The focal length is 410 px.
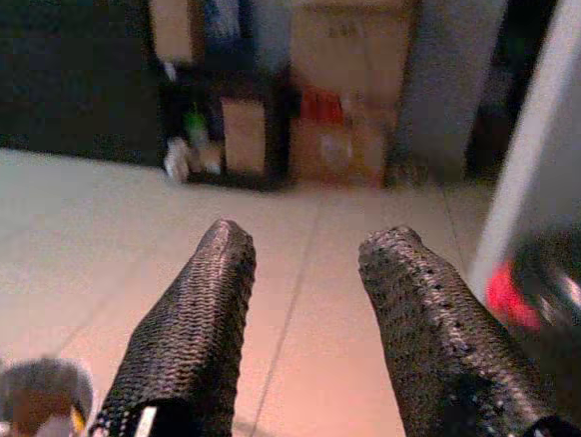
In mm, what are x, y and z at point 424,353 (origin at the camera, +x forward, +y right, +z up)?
(67, 22, -22)

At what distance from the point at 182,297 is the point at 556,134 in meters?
0.974

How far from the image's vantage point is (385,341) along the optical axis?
8.6 centimetres

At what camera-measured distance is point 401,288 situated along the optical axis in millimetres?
79

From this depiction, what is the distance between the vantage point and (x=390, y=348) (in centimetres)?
8.2

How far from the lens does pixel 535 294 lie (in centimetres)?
63.7

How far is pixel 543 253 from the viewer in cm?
68.2

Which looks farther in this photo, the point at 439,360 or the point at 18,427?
the point at 18,427

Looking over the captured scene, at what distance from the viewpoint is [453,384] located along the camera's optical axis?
0.194ft

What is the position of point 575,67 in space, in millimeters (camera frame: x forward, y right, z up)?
(775, 553, 293)

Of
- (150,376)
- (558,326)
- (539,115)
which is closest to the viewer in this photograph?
(150,376)

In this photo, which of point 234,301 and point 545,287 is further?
point 545,287

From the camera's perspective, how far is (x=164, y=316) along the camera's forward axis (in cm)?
6.3

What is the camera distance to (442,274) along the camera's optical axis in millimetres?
74

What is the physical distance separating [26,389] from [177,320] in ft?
2.548

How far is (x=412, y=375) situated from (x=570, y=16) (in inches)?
39.84

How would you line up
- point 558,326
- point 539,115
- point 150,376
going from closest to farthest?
point 150,376 → point 558,326 → point 539,115

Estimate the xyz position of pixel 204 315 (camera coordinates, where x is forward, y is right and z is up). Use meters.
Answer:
(0.063, -0.014, -0.015)

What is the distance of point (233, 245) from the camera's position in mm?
83

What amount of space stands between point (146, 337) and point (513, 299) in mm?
742

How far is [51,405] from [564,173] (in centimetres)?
108.6

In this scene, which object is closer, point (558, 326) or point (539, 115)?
point (558, 326)

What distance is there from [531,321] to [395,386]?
688 mm
